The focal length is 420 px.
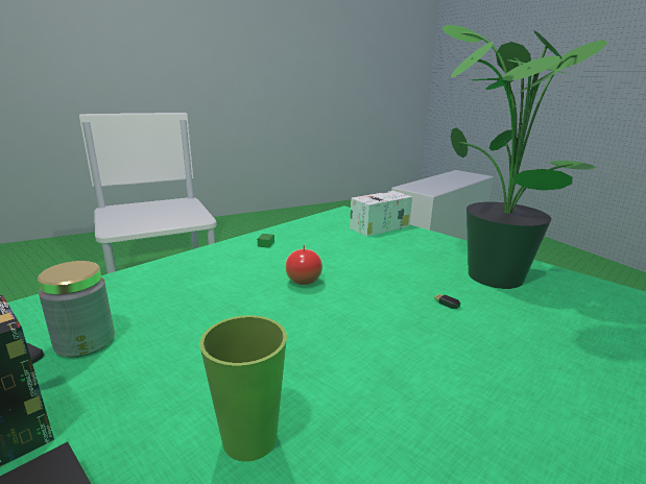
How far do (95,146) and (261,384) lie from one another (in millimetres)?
1743

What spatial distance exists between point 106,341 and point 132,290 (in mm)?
152

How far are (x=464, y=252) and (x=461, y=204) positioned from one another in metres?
1.340

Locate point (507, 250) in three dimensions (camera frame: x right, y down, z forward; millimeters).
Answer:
(285, 14, 641)

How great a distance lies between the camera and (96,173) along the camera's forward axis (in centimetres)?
175.7

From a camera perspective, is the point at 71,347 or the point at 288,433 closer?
the point at 288,433

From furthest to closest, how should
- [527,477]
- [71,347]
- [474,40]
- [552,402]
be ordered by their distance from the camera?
[474,40]
[71,347]
[552,402]
[527,477]

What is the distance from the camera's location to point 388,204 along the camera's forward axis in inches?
35.19

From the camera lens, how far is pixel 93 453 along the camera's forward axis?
0.368 metres

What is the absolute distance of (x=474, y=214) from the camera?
664 mm

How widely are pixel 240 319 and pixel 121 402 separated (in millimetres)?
170

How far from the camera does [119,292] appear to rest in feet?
2.100

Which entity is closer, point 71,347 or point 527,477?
point 527,477

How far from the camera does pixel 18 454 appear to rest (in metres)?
0.361

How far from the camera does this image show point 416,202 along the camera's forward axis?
6.270ft

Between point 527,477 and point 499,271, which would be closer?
point 527,477

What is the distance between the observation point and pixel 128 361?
487 millimetres

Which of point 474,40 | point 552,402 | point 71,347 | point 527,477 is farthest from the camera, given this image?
point 474,40

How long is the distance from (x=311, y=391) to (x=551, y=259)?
2540 millimetres

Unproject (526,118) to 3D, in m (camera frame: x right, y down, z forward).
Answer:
(0.303, -0.184, 0.618)

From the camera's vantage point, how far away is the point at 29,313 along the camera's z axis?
58.0 centimetres

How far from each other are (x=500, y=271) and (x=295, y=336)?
34.9 cm

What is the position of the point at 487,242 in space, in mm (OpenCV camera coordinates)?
(259, 1, 651)
